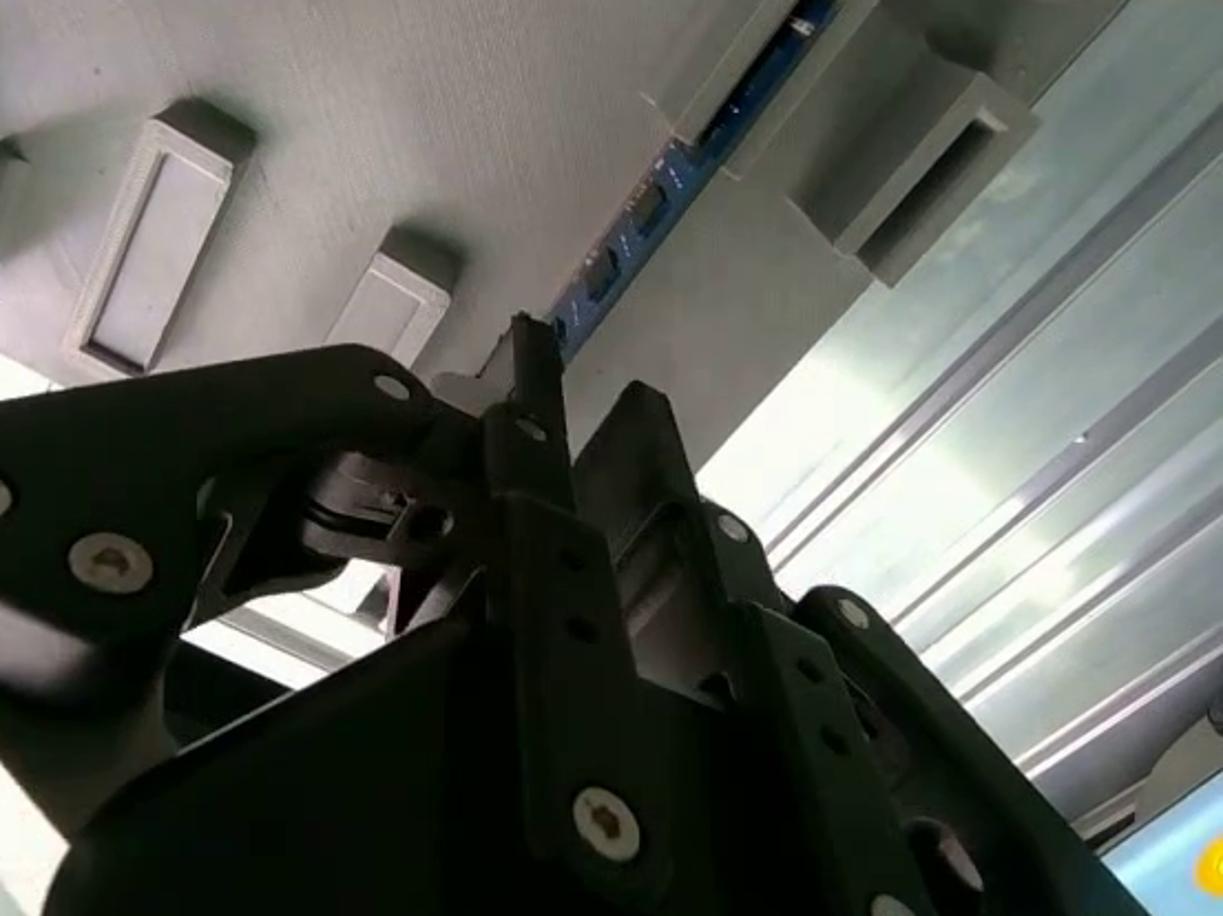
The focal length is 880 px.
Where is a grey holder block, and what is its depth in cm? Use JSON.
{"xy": [193, 151], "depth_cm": 16.0}
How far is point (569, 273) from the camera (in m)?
0.183
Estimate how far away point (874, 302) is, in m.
0.189
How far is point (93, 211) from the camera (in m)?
0.178
